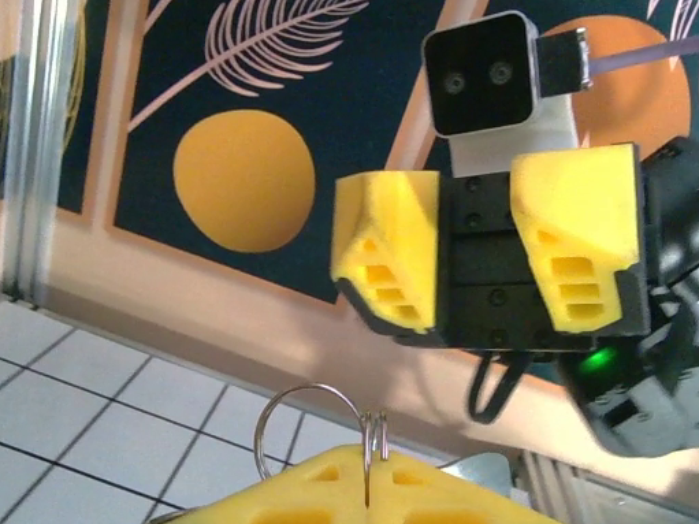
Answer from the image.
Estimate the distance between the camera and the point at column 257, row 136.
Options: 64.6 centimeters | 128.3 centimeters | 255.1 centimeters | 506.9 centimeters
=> 64.6 centimeters
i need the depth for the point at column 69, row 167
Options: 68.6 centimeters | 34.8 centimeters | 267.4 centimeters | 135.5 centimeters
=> 68.6 centimeters
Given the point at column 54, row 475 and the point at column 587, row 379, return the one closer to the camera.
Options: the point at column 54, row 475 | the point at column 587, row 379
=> the point at column 587, row 379
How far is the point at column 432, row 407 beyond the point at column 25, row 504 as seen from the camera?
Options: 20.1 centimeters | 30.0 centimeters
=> 30.0 centimeters
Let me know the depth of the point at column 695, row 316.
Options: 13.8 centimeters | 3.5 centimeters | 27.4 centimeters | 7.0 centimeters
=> 27.4 centimeters
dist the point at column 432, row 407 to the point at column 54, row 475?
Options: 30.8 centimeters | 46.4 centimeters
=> 46.4 centimeters
